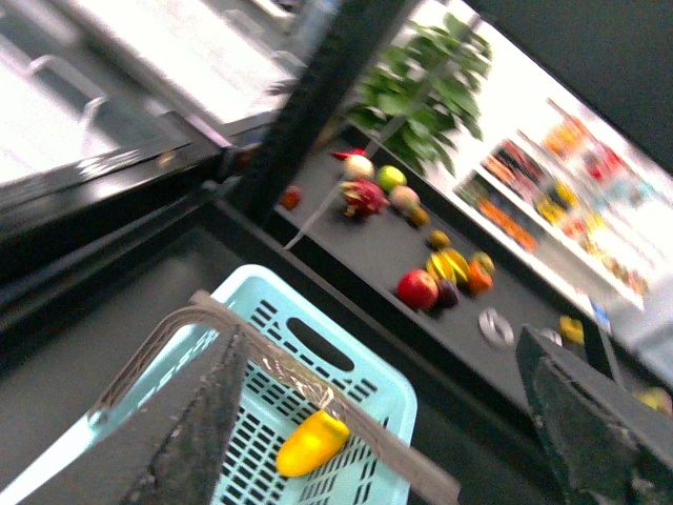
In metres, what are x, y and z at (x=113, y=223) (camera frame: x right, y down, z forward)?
(-0.314, -0.048, 0.588)

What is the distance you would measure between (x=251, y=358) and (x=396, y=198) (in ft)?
3.628

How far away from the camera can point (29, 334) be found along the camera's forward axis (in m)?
0.503

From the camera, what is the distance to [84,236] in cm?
54.3

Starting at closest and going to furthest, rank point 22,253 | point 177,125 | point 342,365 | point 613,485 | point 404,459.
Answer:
point 613,485
point 404,459
point 22,253
point 342,365
point 177,125

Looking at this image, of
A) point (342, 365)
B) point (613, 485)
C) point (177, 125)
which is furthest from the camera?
point (177, 125)

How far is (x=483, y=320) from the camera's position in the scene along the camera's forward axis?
3.957 ft

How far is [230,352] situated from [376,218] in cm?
120.6

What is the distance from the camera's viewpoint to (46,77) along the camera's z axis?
0.721 meters

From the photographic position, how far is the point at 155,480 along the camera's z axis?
6.1 centimetres

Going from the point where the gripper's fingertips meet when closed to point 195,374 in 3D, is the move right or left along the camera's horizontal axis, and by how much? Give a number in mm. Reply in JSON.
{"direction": "left", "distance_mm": 37}

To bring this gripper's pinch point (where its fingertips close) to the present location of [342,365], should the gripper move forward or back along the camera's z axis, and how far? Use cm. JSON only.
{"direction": "forward", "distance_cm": 46.8}

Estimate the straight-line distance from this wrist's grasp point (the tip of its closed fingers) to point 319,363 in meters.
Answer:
0.491

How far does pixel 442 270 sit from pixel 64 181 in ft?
3.082

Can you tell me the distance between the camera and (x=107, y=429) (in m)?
0.331

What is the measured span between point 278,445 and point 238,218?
410 millimetres

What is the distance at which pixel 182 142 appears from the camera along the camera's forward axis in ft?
2.340

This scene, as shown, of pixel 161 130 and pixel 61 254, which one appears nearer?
pixel 61 254

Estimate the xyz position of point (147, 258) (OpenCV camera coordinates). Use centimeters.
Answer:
(-31.3, 0.1, 69.5)

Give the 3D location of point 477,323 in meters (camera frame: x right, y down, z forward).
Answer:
(0.405, 0.187, 1.197)

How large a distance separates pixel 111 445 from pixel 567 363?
0.272 feet

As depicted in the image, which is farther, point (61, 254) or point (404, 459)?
point (61, 254)

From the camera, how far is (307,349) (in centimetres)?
57.1

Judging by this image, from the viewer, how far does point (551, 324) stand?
1.469 metres

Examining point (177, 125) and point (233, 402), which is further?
point (177, 125)

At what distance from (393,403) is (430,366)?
285 mm

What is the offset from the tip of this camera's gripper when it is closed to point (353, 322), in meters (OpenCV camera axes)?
(0.024, 0.105, 0.702)
